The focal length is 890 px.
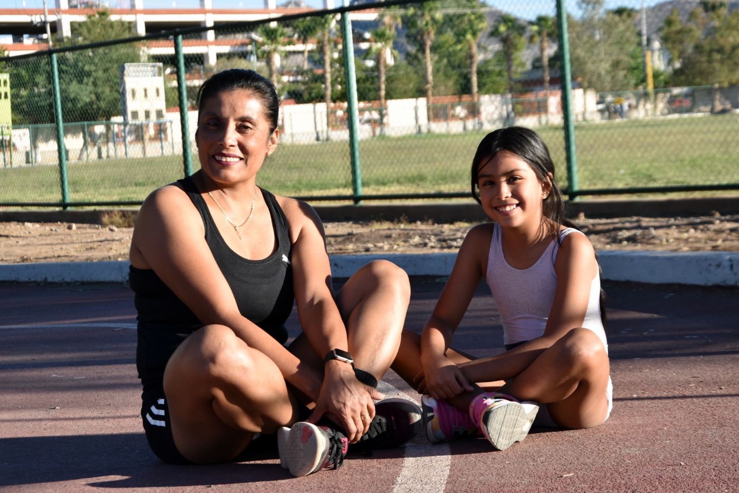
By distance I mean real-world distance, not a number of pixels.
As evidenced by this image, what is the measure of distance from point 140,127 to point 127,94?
0.68 metres

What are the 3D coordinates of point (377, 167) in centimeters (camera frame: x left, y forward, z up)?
(-17, 1943, 172)

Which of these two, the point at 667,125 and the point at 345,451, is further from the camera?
the point at 667,125

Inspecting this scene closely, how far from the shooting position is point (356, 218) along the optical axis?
34.2ft

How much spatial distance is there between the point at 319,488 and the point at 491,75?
36.6 feet

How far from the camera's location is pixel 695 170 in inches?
631

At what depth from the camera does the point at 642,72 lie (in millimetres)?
26551

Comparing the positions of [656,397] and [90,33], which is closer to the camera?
[656,397]

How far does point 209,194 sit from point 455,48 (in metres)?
13.3

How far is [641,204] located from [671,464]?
6510 millimetres

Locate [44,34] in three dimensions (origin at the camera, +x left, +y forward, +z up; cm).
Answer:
(2746, 7497, 1794)

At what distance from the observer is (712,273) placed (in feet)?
20.3

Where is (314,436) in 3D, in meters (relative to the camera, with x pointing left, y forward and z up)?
(0.18, 2.94, -0.63)

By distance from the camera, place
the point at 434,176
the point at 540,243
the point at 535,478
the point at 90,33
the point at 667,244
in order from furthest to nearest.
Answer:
1. the point at 90,33
2. the point at 434,176
3. the point at 667,244
4. the point at 540,243
5. the point at 535,478

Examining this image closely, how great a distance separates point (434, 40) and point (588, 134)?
4.48 m

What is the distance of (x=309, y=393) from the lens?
3156 millimetres

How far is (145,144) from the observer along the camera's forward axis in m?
16.2

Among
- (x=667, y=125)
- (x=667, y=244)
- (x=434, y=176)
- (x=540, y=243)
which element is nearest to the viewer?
(x=540, y=243)

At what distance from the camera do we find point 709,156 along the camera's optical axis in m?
19.5

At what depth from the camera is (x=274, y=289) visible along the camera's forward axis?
343 cm

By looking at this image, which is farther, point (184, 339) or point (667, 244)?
point (667, 244)

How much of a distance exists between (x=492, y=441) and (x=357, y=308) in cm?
70

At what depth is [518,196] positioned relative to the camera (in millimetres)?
3537
